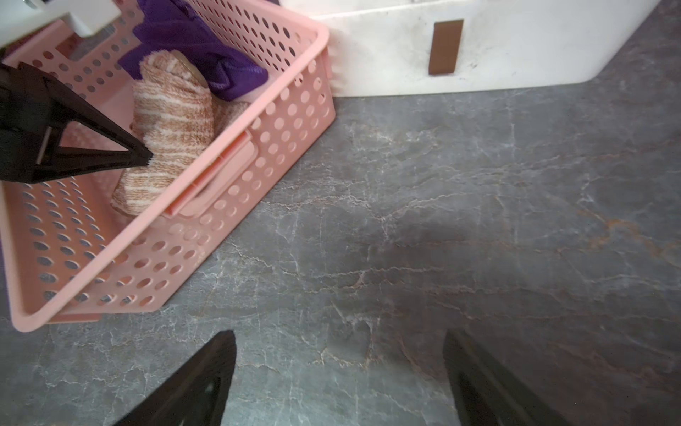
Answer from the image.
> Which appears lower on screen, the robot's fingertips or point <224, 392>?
Point <224, 392>.
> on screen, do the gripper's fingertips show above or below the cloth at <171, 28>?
Below.
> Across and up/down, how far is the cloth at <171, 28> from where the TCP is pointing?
213 millimeters left; 145 millimeters up.
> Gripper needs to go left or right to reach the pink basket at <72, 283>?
Left.
